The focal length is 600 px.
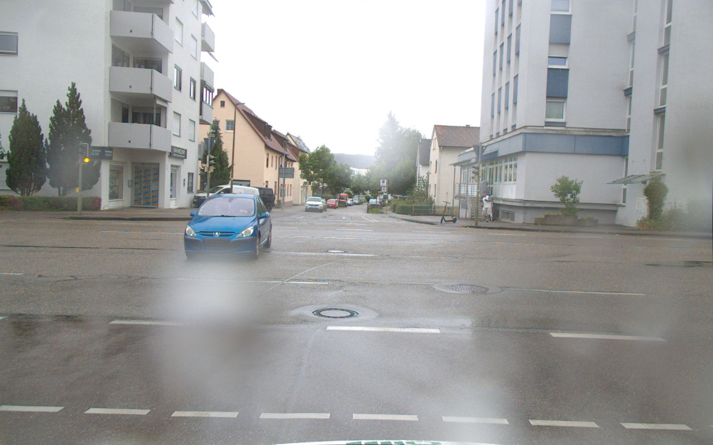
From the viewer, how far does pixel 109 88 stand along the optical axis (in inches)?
1225

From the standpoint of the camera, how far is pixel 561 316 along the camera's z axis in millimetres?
9102

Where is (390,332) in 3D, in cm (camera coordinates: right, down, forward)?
(37, 142, 790)

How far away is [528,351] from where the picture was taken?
698 cm

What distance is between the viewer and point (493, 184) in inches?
1641

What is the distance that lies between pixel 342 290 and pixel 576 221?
21126 mm

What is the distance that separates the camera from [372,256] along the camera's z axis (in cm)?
1592

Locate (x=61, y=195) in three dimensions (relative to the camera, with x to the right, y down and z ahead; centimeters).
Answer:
(-1523, -114, 3032)

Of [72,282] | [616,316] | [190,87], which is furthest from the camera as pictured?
[190,87]

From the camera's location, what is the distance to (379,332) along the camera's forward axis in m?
7.77

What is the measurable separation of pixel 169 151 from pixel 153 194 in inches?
105

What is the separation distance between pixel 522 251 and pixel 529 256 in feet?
3.53

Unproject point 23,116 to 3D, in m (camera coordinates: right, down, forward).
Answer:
(-15.64, -4.49, 27.64)

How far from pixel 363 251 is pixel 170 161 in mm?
22850

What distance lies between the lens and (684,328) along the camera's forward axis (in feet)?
27.9

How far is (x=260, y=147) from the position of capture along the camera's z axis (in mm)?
61263

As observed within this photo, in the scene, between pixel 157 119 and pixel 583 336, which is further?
pixel 157 119

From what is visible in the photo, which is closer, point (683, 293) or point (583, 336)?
point (583, 336)

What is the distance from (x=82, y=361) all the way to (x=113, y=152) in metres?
28.2

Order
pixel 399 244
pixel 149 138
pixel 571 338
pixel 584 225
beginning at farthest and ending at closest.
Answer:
pixel 149 138 → pixel 584 225 → pixel 399 244 → pixel 571 338

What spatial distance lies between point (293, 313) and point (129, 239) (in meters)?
11.4

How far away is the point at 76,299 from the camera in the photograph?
31.2 feet

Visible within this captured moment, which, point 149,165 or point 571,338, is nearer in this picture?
point 571,338
